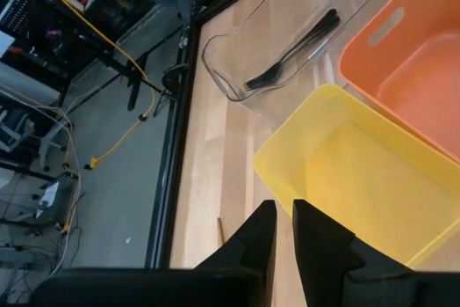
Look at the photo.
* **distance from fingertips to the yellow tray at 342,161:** 24.5 centimeters.
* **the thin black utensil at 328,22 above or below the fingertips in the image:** Above.
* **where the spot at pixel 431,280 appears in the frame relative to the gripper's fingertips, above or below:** Below.
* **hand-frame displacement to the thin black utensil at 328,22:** 9.8 centimeters right, then 10.7 centimeters up, then 38.1 centimeters forward.
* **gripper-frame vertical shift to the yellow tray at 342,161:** 5.9 centimeters down.
